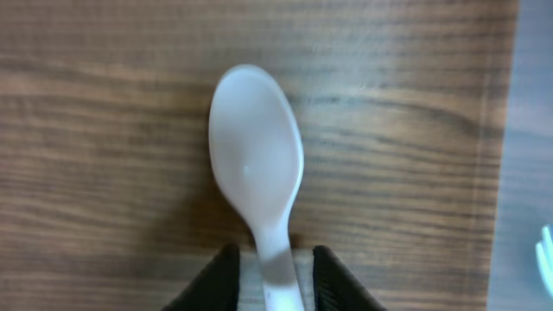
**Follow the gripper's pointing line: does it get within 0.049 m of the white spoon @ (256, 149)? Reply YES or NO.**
YES

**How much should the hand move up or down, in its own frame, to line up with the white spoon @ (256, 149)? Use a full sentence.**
The up/down move of the end effector in its own frame that lines it up with the white spoon @ (256, 149) is 0.029 m up.

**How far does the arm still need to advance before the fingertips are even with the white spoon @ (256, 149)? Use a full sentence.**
Along where the gripper points, the separation between its tips and the white spoon @ (256, 149) is 0.022 m.

